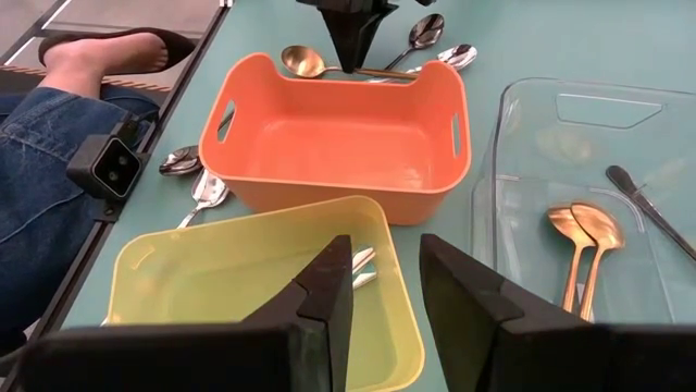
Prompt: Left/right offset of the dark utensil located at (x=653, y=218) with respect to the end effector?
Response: It's 26.5 cm to the right.

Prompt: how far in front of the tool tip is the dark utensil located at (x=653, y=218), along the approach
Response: About 19.3 cm.

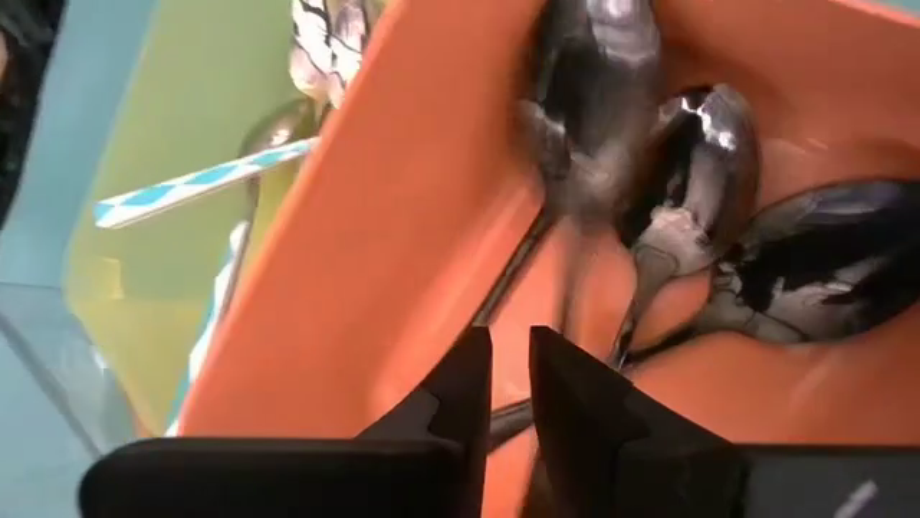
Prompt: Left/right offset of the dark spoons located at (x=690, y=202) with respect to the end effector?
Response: It's 5.4 cm to the right.

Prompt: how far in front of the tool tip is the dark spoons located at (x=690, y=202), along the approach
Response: About 3.3 cm.

